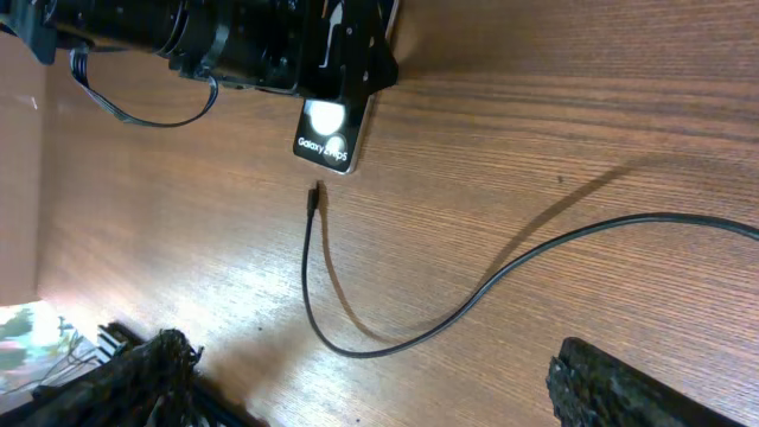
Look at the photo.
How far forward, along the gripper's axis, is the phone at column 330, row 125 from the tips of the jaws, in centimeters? Approximately 26.1 cm.
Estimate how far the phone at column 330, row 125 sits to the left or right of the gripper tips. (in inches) Something like 1.6 in to the left.
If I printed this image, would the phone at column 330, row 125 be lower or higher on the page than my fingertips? The phone at column 330, row 125 is higher in the image.
